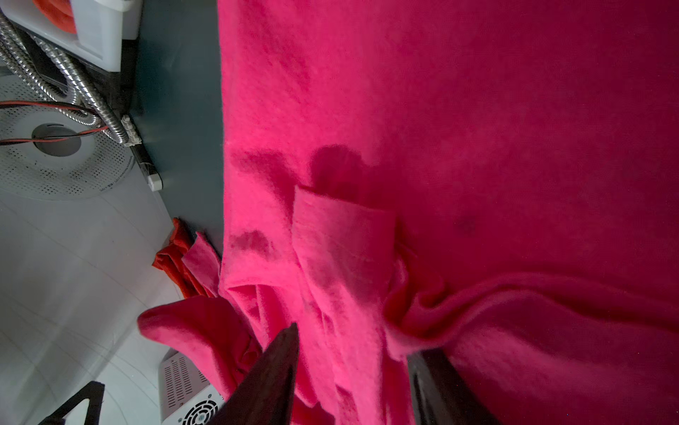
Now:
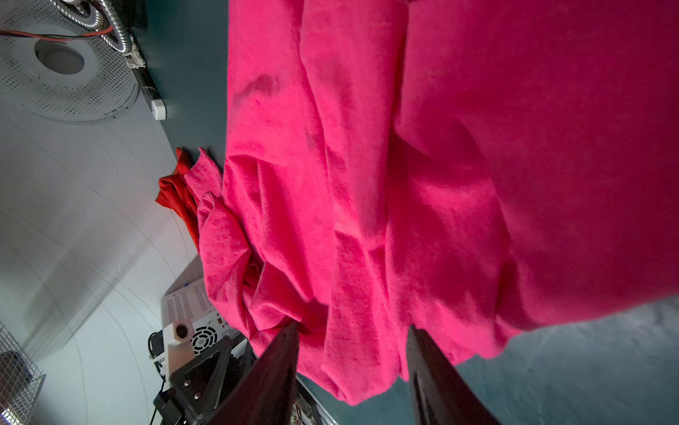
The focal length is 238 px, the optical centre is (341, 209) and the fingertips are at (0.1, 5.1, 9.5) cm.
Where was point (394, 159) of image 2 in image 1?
[390, 373]
